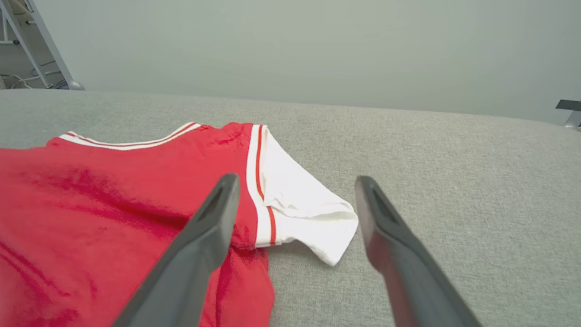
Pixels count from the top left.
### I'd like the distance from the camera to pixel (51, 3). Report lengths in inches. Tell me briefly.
Pixel (51, 3) is at a depth of 24.3 inches.

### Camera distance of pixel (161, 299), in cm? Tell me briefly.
Pixel (161, 299) has a depth from the camera of 6.1 centimetres.

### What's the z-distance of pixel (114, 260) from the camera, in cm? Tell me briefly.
The z-distance from the camera to pixel (114, 260) is 20.7 centimetres.

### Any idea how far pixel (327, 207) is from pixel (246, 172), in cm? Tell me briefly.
Pixel (327, 207) and pixel (246, 172) sit about 8.1 centimetres from each other.

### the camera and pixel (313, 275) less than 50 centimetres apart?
Yep.

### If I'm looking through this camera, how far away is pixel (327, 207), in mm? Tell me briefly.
Measured from the camera, pixel (327, 207) is 238 millimetres away.

